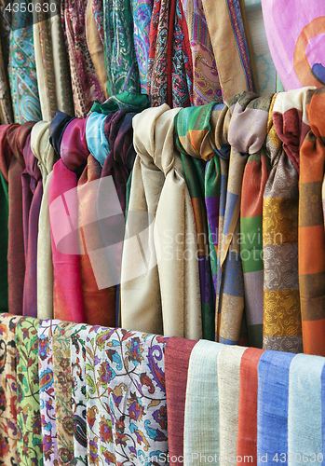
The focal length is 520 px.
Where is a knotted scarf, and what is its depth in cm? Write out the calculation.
Position in the image: (283, 224)
Opposite edges: (279, 349), (289, 91)
Size in the image = sqrt((289 - 279)^2 + (349 - 91)^2) = 258 px
True size: about 73.6 cm
Distance = focal length * true size / size in the image = 520 * 73.6 / 258 = 148.3 cm
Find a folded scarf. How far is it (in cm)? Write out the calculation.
Position in the image: (162, 272)
Opposite edges: (155, 108), (164, 334)
Size in the image = sqrt((164 - 155)^2 + (334 - 108)^2) = 226 px
True size: about 73.3 cm
Distance = focal length * true size / size in the image = 520 * 73.3 / 226 = 168.7 cm
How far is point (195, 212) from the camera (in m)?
1.688
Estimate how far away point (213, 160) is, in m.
1.632
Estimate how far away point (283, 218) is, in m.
1.480
